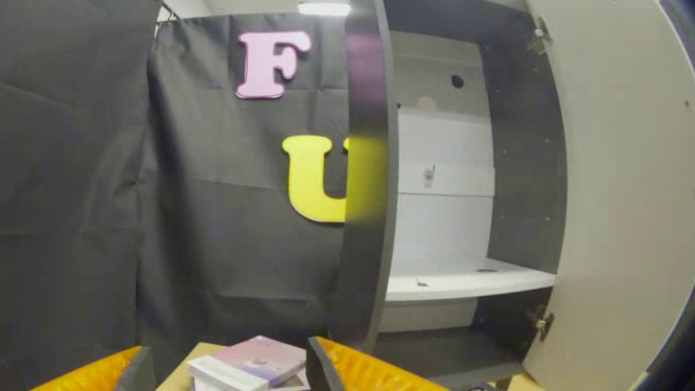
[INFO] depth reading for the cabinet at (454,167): 81.0 cm
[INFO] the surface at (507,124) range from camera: 75.5 cm
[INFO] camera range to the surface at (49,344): 53.6 cm
